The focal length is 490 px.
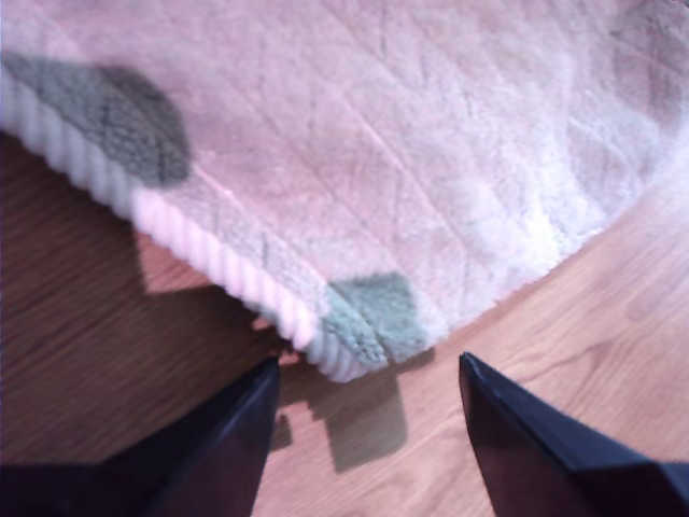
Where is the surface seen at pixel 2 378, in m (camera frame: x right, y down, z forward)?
(-0.084, 0.028, 0.118)

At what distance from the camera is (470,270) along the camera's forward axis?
17.3cm

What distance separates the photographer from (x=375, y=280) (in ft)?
0.514

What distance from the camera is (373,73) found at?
0.165 m

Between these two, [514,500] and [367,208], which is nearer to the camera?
[514,500]

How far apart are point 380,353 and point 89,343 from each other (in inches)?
3.20

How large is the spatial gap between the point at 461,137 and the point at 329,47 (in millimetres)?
56

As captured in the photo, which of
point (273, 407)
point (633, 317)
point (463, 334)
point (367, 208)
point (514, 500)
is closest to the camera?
point (514, 500)

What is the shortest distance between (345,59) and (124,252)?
0.092 m

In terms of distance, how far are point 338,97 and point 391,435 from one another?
0.370ft

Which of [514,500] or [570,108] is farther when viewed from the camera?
[570,108]

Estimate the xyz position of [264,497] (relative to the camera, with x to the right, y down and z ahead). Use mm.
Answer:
(-26, 68, 143)

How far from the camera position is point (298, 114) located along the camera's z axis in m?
0.151

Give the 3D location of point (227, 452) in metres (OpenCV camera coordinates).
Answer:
(-0.024, 0.037, 0.096)

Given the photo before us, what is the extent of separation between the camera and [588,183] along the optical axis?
0.205 metres

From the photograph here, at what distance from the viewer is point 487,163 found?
0.595ft

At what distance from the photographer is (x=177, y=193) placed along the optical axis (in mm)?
131

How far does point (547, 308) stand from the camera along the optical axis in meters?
0.201

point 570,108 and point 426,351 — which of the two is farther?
point 570,108

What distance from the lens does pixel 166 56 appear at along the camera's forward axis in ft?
0.440

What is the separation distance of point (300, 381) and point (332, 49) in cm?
10.7

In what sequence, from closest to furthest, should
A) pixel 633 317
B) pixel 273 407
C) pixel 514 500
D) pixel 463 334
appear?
pixel 514 500, pixel 273 407, pixel 463 334, pixel 633 317

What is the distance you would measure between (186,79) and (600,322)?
0.623 feet
